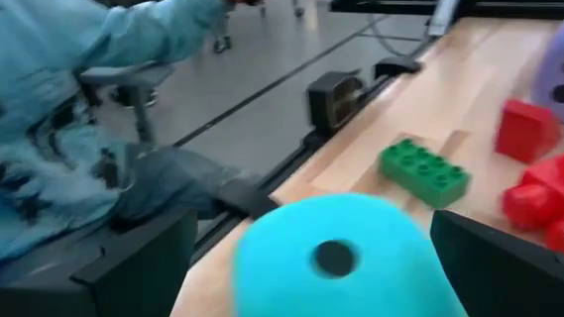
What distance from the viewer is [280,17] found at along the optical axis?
4447mm

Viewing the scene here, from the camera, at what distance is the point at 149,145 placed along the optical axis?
76.7 centimetres

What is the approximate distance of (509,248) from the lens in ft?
0.25

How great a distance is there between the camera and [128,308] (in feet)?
0.23

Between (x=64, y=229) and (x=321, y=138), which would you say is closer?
(x=321, y=138)

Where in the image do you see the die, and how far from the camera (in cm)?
(337, 265), 11.7 cm

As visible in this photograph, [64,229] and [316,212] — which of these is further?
[64,229]

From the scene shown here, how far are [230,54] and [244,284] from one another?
357.9cm

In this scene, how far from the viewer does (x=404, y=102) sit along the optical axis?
1.219 ft

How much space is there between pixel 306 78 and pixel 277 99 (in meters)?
0.40

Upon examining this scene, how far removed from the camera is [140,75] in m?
0.80

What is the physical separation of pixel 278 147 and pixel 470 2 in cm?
141.9

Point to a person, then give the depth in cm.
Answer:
(67, 104), 65.6 cm

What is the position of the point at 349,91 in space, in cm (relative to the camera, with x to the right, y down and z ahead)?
(6.9, -6.8, 33.1)

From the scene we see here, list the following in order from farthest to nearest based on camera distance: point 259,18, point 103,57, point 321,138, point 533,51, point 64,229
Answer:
point 259,18 → point 103,57 → point 64,229 → point 533,51 → point 321,138

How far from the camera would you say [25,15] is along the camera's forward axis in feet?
1.87

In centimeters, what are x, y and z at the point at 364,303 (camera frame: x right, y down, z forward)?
(2.7, 4.8, 10.4)

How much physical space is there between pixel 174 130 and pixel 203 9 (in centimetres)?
169.1

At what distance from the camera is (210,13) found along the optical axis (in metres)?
0.71
